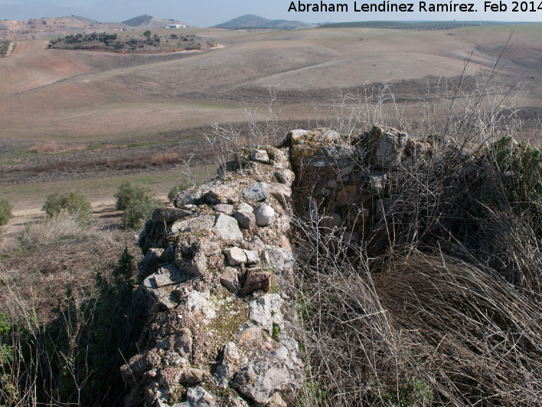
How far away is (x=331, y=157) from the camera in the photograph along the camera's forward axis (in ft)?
13.4

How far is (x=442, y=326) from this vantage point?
2.44 metres

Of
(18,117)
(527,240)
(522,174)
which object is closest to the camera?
(527,240)

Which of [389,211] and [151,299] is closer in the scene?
[151,299]

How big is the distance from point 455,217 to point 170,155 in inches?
845

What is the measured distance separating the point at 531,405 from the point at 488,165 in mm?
2243

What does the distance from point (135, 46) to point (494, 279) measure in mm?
78590

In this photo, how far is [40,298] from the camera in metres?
3.68

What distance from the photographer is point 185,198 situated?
333cm

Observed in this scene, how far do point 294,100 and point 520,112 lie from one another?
770 inches

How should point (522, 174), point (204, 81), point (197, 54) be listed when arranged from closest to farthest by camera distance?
point (522, 174), point (204, 81), point (197, 54)

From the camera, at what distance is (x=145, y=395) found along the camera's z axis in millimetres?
1953

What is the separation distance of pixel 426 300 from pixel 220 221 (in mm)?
1565

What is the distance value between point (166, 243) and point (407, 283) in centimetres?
178

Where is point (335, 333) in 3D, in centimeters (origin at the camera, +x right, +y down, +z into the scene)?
(42, 85, 256)

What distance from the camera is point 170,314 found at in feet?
7.37

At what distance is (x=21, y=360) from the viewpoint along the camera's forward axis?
2527 mm

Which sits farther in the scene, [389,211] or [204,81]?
[204,81]

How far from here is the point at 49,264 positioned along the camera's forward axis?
187 inches

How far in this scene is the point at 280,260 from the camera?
2985 mm

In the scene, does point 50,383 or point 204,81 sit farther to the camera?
point 204,81

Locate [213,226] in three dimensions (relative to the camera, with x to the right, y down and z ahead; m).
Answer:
(-0.41, 0.17, 2.85)

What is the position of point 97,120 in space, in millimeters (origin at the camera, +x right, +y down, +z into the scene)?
(-16114, -7689, 36797)
